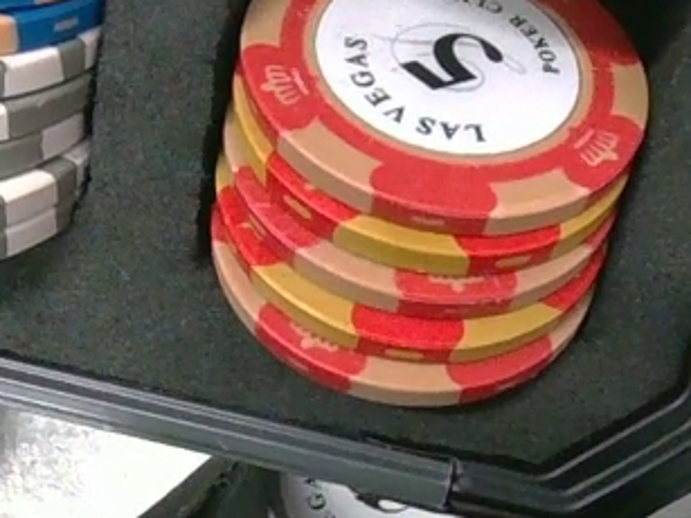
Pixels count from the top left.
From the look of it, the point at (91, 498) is 15.7 cm from the camera.
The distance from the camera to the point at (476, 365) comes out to 9.0 cm.
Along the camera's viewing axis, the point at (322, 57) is 9.3 cm out.
